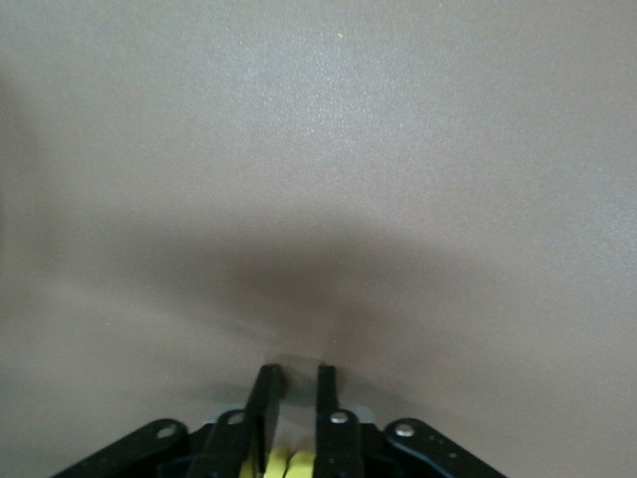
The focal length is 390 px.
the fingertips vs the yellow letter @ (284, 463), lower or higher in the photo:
Higher
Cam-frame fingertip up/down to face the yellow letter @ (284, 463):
Down
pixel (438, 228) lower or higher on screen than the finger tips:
Higher
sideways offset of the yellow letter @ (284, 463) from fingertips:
Left by 0.6 centimetres
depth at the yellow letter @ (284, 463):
16.4 centimetres
